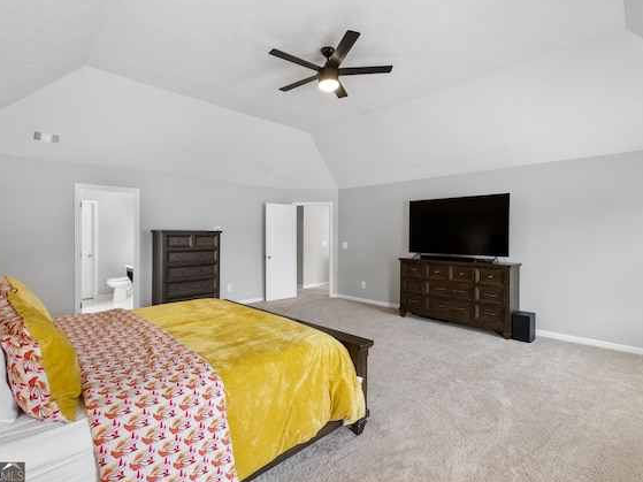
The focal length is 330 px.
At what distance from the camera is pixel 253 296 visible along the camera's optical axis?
6586 millimetres

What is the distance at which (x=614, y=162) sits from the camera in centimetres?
395

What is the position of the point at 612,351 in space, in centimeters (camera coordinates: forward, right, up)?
(391, 338, -128)

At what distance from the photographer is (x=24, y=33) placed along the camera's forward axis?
2236 mm

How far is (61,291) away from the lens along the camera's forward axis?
450 cm

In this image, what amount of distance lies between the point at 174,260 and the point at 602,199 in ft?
18.8

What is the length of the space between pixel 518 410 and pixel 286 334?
1906 millimetres

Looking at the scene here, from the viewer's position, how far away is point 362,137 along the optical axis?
5.48 m

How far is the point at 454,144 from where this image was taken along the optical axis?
4843 mm

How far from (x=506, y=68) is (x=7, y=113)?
5416 mm

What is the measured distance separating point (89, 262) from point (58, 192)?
8.97 ft

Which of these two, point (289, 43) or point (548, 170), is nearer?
point (289, 43)

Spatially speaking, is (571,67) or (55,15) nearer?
(55,15)

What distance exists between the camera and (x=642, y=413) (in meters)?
2.55

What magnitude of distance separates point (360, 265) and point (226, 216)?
275 cm

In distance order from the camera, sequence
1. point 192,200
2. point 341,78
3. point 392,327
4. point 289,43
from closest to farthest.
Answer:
point 289,43 → point 341,78 → point 392,327 → point 192,200

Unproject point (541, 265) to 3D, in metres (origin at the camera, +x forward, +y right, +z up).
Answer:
(4.50, 2.94, -0.32)

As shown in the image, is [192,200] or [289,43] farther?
[192,200]

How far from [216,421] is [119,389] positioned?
17.9 inches

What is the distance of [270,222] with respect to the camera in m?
6.64

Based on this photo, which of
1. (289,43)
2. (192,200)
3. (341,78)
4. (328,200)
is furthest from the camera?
(328,200)

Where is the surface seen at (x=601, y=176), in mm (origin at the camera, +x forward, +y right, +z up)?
(4043, 3356, 775)

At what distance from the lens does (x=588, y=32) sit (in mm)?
2957
